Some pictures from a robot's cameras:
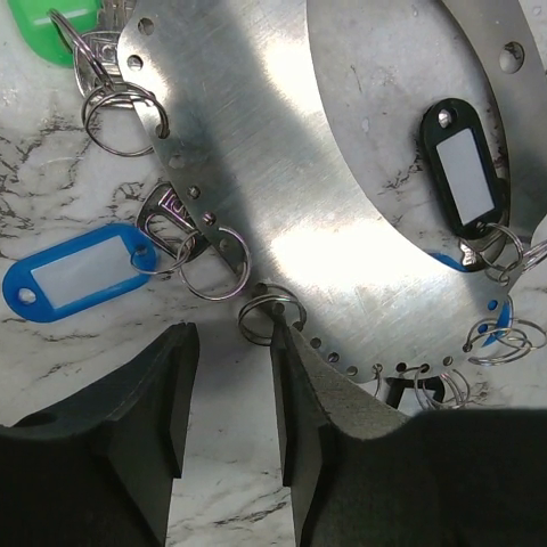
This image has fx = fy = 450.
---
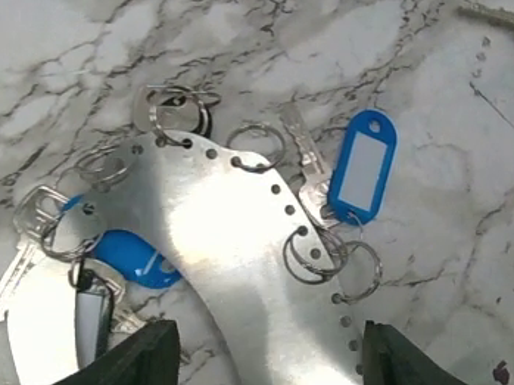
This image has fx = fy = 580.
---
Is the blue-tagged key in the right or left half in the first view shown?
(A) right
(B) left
B
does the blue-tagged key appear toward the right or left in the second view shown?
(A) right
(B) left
A
